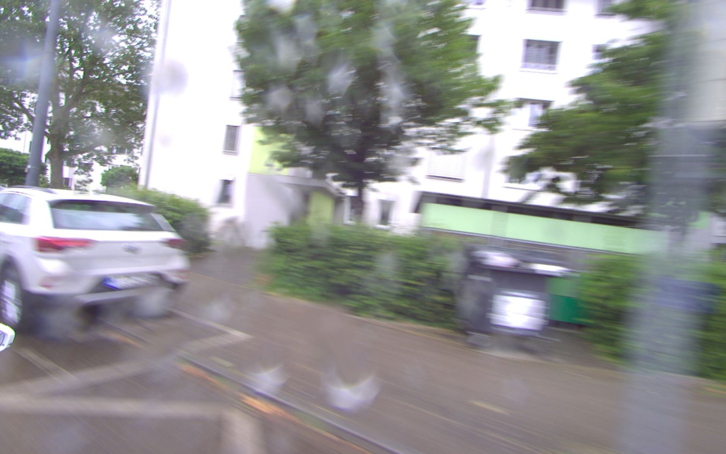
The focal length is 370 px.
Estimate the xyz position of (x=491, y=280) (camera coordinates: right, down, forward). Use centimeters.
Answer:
(173, 56, 508)

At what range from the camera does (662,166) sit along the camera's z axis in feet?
24.0

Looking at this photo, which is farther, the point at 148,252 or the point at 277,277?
the point at 277,277

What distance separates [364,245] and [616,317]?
426 cm

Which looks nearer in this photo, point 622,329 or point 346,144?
point 622,329

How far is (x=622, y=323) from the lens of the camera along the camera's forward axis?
5.87 metres

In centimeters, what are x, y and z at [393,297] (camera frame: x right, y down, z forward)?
(49, 99, 643)

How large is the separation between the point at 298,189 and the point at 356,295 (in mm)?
10125

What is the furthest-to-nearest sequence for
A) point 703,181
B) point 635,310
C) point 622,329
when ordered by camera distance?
point 622,329, point 635,310, point 703,181

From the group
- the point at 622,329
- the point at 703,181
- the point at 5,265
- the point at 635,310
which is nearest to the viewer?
the point at 703,181

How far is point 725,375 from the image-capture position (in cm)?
515

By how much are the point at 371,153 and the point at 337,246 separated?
3142 mm

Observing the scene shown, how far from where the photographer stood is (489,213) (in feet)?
25.1

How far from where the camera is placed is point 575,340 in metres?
6.69

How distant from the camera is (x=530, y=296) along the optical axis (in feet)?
17.0

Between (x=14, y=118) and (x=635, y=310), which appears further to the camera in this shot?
(x=14, y=118)

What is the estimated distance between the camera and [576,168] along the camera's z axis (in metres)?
7.95

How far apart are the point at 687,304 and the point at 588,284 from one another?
5.43m

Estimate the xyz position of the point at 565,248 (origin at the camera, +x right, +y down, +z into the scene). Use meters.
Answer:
(4.03, 0.22, 7.47)

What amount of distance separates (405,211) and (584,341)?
11.8 meters

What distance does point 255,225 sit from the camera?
53.7ft

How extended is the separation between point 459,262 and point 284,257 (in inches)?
138

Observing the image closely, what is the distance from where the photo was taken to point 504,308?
5116 mm
